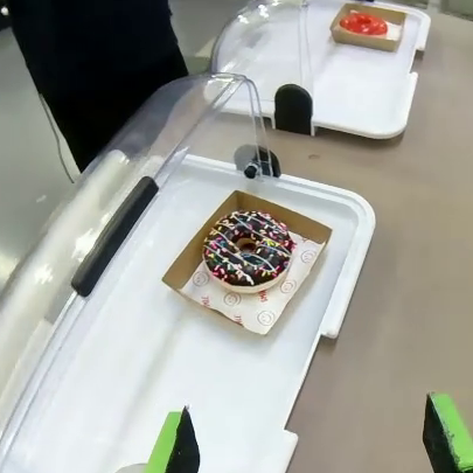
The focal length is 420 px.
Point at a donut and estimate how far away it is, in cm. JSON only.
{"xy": [249, 247], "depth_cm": 45.6}
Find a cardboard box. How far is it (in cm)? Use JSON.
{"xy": [376, 42], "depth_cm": 66.7}
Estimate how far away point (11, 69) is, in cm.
251.8
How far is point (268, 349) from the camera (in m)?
0.412
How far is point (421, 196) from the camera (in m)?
0.514
